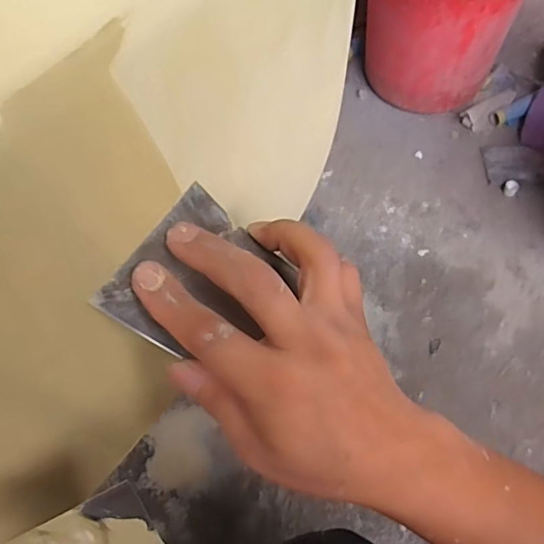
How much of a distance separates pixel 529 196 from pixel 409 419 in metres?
1.036

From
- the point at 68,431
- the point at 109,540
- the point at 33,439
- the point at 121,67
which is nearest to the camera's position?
the point at 121,67

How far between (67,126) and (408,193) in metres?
1.026

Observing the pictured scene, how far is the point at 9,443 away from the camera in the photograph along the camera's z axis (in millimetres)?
221

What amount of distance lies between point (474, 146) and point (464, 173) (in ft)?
0.279

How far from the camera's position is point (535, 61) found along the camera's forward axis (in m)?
1.296

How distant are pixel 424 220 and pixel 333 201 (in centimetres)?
19.6

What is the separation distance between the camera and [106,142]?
192mm

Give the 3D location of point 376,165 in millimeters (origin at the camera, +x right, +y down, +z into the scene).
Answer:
(237, -233, 1183)

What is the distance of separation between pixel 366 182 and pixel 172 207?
37.98 inches

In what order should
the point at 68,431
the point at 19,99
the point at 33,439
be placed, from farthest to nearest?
1. the point at 68,431
2. the point at 33,439
3. the point at 19,99

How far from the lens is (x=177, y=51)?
202 millimetres

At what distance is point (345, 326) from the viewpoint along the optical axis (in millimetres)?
239

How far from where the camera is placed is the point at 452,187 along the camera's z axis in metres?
1.135

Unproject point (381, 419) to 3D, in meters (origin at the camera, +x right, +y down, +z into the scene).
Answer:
(0.050, 0.068, 0.226)

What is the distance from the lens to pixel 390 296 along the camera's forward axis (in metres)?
0.981

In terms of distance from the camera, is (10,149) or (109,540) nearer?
(10,149)

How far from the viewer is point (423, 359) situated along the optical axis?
2.973 ft

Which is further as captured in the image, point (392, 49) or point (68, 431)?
point (392, 49)

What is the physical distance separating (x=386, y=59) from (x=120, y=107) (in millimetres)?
1121

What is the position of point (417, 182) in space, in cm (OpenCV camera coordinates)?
(32.1, -18.8, 114.7)

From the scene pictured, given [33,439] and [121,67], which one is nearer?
[121,67]

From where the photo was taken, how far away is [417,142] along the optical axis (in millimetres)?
1209
